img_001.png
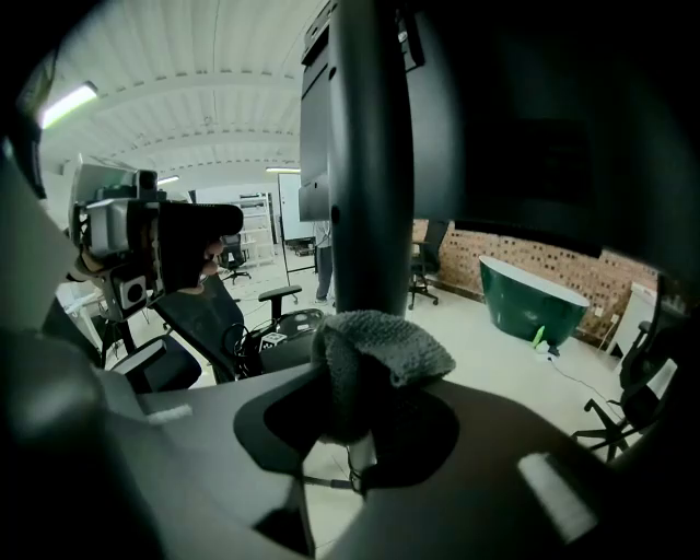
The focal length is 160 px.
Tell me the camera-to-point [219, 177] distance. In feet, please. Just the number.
10.3
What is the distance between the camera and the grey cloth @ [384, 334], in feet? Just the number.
0.3
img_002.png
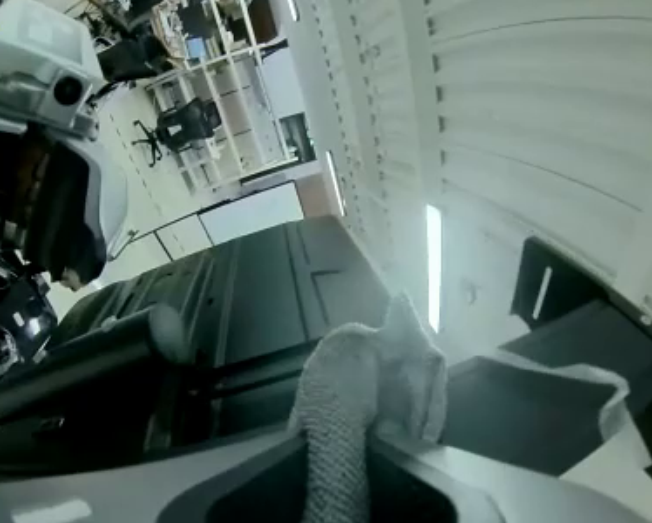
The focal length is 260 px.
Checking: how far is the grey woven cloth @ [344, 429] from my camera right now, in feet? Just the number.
0.3
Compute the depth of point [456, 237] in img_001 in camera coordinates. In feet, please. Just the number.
6.9
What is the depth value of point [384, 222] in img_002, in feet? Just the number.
12.9
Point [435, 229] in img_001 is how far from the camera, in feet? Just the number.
5.9
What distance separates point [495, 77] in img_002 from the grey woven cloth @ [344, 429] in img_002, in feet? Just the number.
6.2
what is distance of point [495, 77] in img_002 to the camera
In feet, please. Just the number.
4.0
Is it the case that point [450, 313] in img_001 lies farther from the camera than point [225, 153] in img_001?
No.
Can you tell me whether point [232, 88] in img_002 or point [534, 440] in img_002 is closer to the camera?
point [534, 440] in img_002
